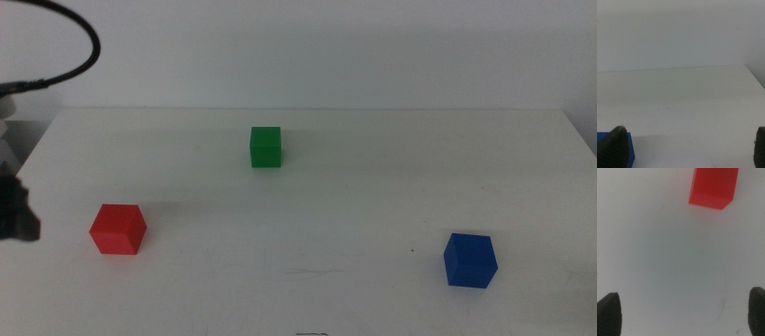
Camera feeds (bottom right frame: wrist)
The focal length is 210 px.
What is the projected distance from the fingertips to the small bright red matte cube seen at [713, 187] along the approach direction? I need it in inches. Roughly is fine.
6
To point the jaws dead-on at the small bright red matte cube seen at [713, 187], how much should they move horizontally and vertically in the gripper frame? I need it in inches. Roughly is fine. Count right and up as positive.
(+1, +2)
